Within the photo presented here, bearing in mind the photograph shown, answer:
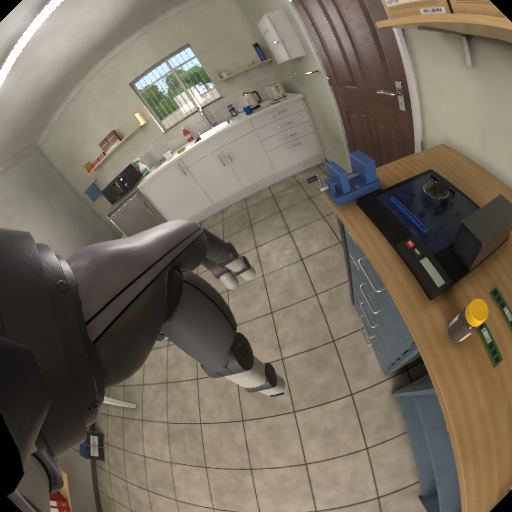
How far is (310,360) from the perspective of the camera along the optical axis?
3.603 ft

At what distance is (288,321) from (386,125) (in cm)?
136.4

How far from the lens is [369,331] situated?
2.842 ft

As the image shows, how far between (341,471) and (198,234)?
1.309 meters

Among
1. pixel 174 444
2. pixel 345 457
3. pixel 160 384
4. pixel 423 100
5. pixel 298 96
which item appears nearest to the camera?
pixel 423 100

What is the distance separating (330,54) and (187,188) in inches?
78.81

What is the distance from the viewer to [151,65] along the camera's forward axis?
1.536m

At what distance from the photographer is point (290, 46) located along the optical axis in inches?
39.30

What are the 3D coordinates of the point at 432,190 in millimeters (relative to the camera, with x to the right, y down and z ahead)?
(460, -171, 388)

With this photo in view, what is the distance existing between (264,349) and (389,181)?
3.863 ft

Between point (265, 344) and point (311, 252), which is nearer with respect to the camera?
point (265, 344)

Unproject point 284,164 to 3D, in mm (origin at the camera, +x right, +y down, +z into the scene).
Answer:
(332, -1067, 2261)

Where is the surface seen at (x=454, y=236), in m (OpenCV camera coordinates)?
(0.457, -0.045, 0.325)

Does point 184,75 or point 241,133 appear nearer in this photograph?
point 241,133

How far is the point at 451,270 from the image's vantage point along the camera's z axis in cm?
29.5

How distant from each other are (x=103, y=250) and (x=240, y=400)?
54.84 inches

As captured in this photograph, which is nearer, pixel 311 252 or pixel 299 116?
pixel 311 252

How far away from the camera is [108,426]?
1.249 metres

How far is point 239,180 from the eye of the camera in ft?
8.459

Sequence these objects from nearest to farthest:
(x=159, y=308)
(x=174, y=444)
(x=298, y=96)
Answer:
(x=159, y=308)
(x=174, y=444)
(x=298, y=96)

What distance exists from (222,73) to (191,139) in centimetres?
93.1

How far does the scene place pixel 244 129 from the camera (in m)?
1.908

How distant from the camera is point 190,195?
2.354 meters
